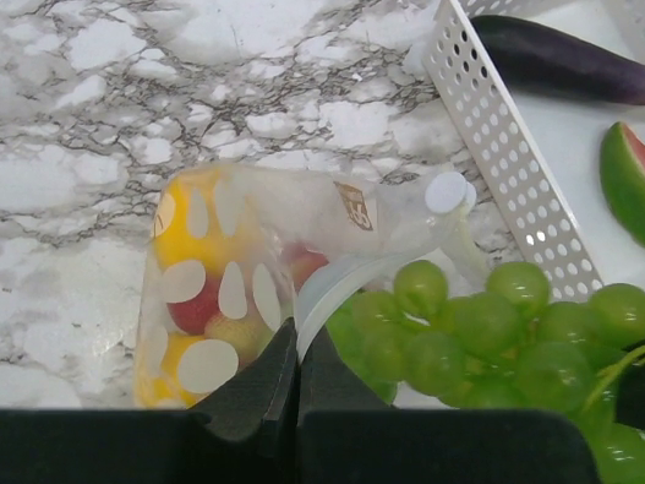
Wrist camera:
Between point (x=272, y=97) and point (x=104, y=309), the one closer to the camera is point (x=104, y=309).
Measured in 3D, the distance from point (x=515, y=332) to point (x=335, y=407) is 72 mm.
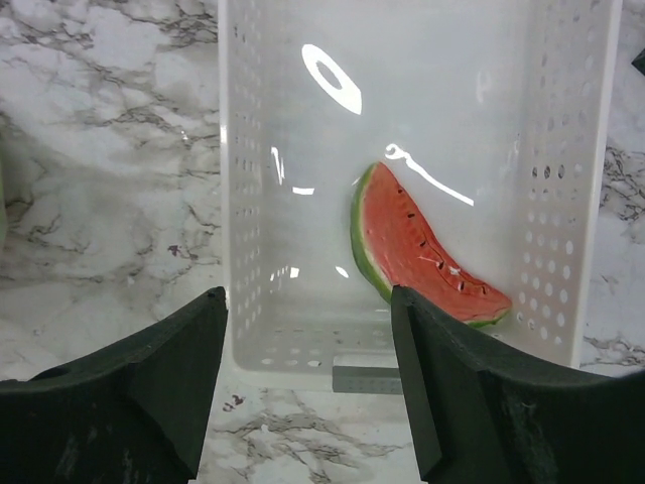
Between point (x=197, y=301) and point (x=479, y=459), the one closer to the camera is point (x=479, y=459).
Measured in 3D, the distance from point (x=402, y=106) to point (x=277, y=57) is 98 mm.
